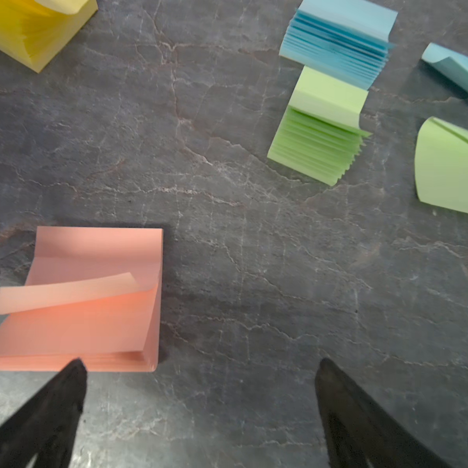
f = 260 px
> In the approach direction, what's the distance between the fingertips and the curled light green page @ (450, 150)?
13.9 centimeters
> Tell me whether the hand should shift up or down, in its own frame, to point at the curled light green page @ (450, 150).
Up
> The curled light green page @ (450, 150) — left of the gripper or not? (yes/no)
No
